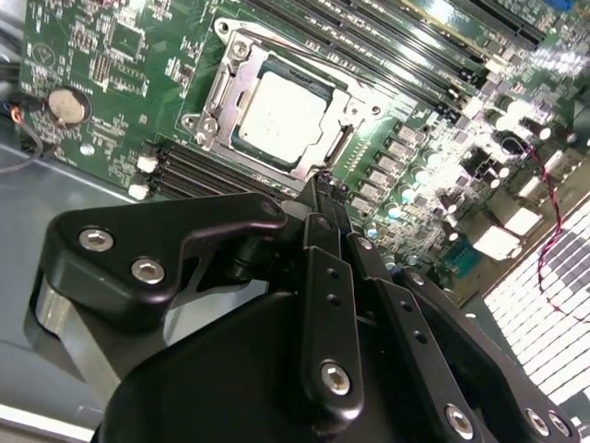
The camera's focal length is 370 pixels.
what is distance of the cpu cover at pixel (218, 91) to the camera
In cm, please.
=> It's 20.1 cm away.
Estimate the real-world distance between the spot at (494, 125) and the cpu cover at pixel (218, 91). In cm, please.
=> 15.6 cm
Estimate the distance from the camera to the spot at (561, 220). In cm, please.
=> 20.1 cm, roughly.
